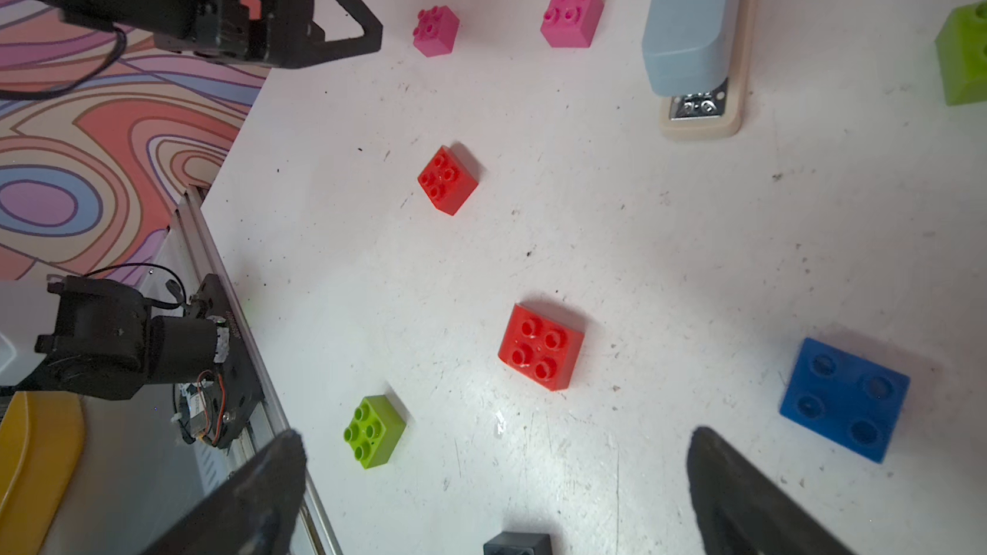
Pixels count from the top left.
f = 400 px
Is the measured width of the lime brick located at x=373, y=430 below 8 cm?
Yep
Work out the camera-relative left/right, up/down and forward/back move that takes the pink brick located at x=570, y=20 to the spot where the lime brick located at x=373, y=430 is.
Left: 13.3 cm, then down: 25.9 cm, then forward: 0.3 cm
